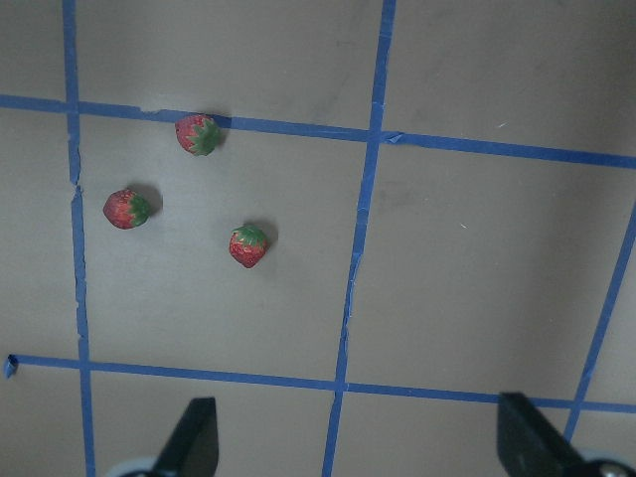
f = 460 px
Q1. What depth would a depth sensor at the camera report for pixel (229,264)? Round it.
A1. 0.41m.

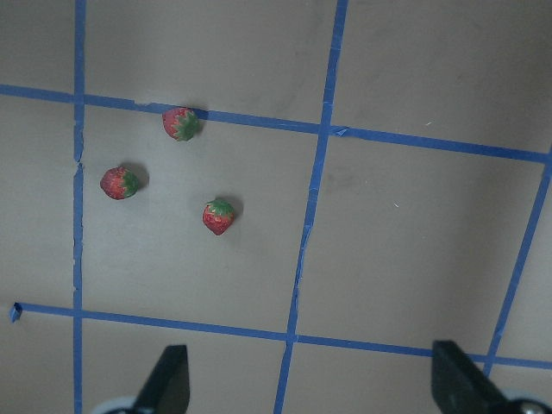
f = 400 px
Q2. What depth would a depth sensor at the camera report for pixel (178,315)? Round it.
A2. 0.45m.

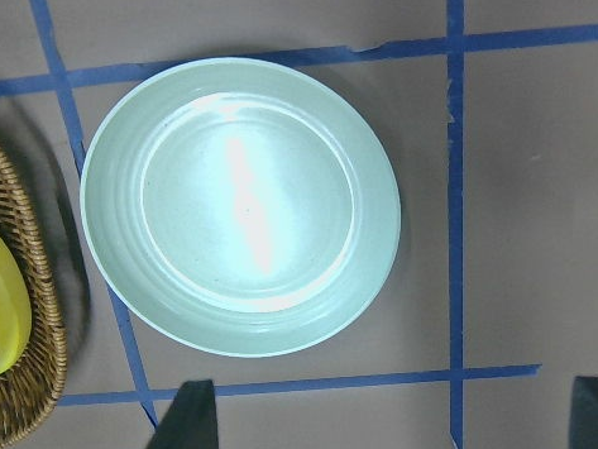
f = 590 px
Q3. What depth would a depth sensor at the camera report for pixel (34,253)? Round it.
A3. 0.37m.

